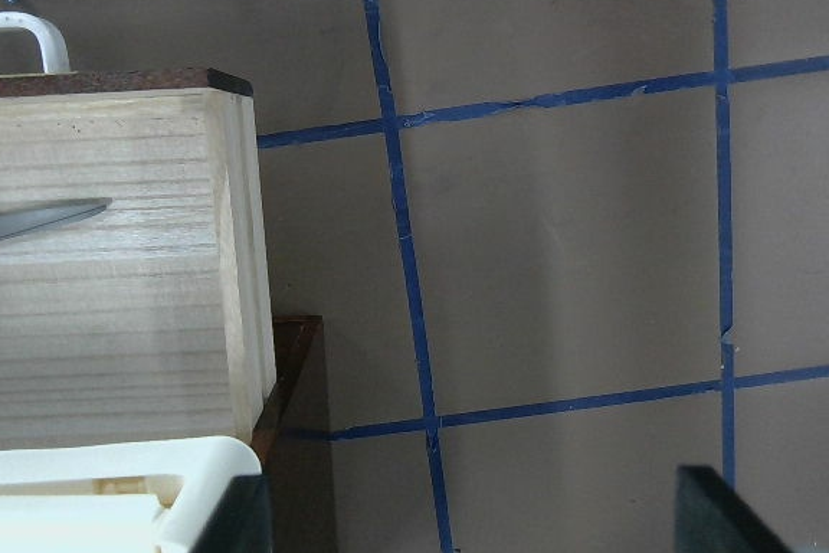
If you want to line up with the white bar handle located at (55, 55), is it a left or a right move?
left
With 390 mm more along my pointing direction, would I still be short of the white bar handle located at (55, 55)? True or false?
false
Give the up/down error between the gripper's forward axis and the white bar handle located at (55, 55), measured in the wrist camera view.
up by 134 mm
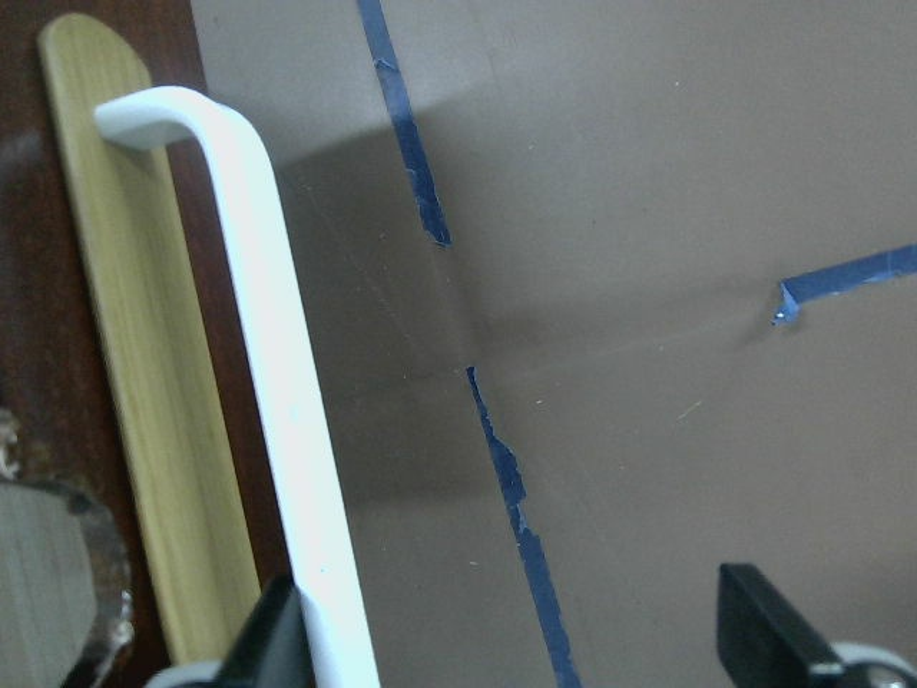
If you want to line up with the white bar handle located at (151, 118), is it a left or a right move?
left
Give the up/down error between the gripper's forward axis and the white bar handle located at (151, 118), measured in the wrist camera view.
up by 108 mm
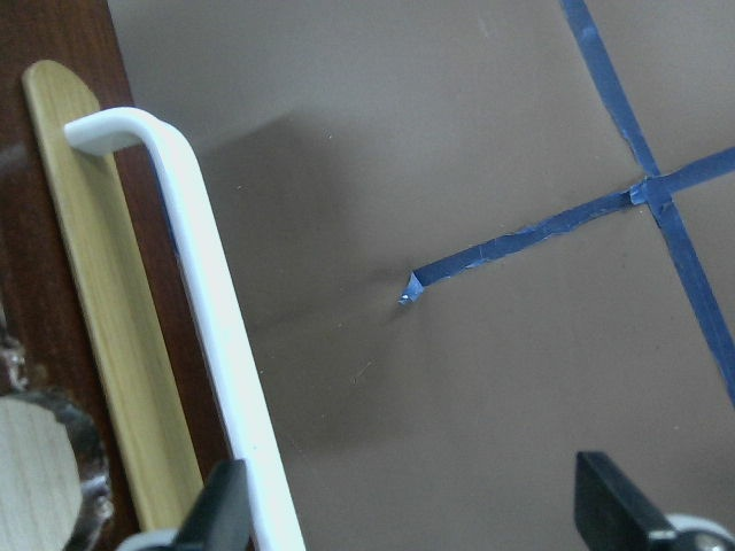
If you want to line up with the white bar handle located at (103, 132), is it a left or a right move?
left
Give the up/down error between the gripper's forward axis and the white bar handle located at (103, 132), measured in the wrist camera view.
up by 99 mm
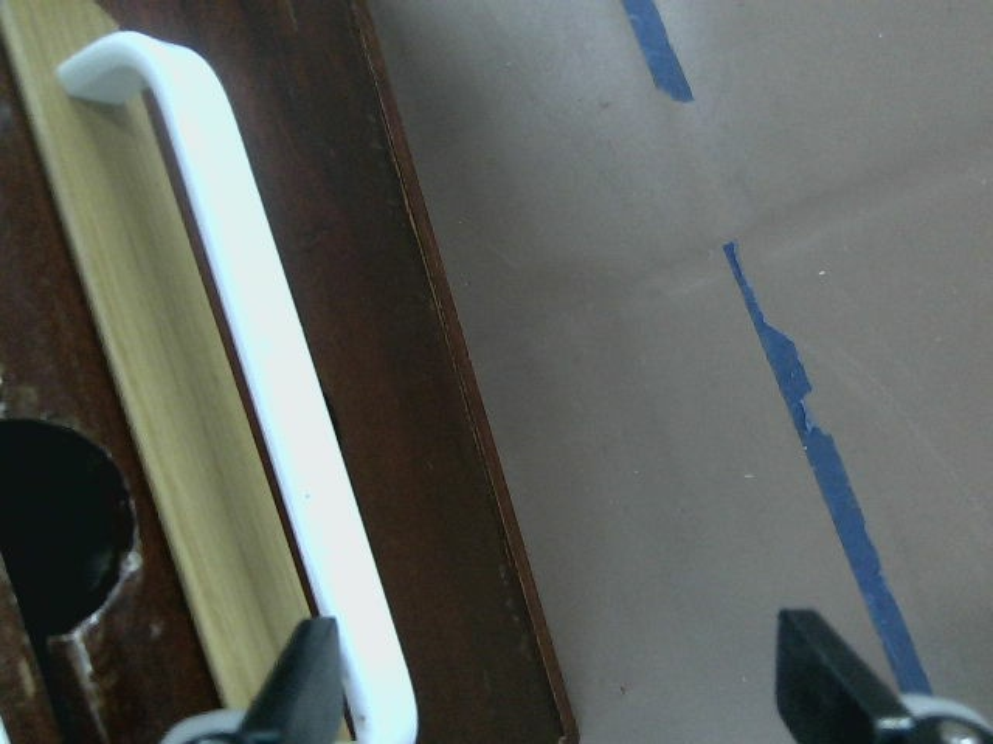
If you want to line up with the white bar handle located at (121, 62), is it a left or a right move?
left
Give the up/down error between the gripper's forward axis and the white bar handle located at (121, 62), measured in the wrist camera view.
up by 122 mm
